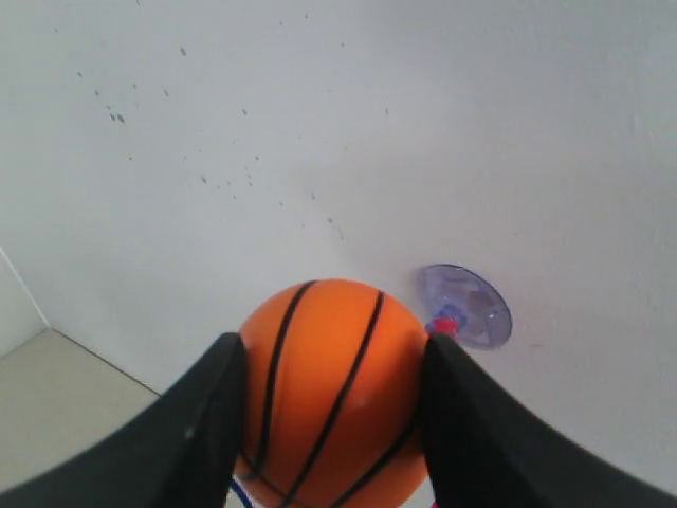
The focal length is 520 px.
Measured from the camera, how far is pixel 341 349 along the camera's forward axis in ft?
0.368

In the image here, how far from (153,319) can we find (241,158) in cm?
25.7

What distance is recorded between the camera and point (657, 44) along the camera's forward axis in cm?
13.6

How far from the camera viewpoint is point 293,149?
24.0 centimetres

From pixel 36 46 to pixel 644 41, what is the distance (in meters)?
0.350

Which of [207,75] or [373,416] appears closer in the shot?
[373,416]

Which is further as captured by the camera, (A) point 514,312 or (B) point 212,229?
(B) point 212,229

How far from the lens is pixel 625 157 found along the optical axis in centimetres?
15.4

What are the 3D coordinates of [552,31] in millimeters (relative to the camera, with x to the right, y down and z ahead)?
(61, -57, 149)

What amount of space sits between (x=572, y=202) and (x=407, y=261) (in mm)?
78

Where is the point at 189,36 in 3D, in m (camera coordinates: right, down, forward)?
(-0.069, -0.092, 0.245)

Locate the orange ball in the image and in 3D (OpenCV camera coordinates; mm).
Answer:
(328, 386), at (-2, 32, 107)

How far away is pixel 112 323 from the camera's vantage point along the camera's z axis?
1.823ft

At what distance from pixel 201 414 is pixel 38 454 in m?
0.600

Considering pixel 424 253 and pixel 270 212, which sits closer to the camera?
pixel 424 253

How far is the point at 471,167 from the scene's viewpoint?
18.7cm

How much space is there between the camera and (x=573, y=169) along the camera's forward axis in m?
0.165

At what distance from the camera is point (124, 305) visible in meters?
0.501
